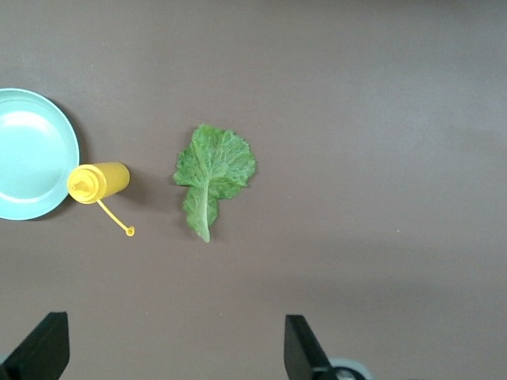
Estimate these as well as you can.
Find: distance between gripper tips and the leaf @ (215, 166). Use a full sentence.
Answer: The straight-line distance between the gripper tips and the leaf @ (215, 166) is 15.8 inches.
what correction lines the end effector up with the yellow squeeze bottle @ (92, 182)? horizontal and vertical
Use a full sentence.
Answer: The in-plane displacement between the gripper axis and the yellow squeeze bottle @ (92, 182) amounts to 4.6 inches to the left and 1.4 inches up.
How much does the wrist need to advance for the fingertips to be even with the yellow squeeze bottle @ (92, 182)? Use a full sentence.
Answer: The approach-axis offset between the TCP and the yellow squeeze bottle @ (92, 182) is 10.6 inches.
